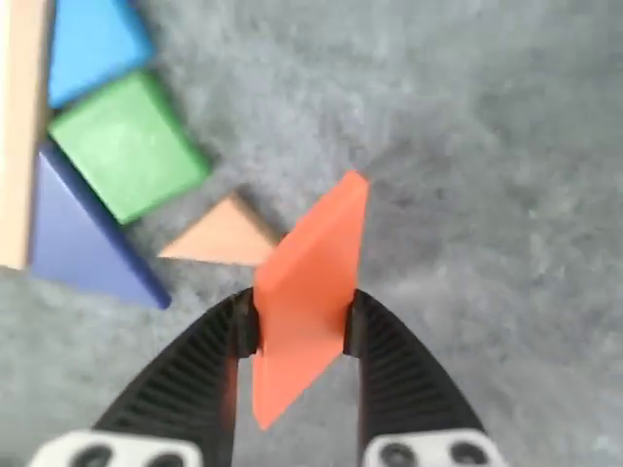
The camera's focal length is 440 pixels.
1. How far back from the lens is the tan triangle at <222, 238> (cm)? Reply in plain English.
The tan triangle at <222, 238> lies at roughly 14.7cm from the camera.
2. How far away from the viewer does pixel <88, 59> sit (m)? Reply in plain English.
Seen from the camera, pixel <88, 59> lies at a depth of 0.121m.
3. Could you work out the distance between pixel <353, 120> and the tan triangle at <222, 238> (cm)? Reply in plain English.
distance from pixel <353, 120> to the tan triangle at <222, 238> is roughly 5.8cm
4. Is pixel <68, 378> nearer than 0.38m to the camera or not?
Yes.
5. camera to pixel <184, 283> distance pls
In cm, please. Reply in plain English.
The camera is separated from pixel <184, 283> by 16.2cm.
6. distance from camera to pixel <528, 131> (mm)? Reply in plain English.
The depth of pixel <528, 131> is 137mm.
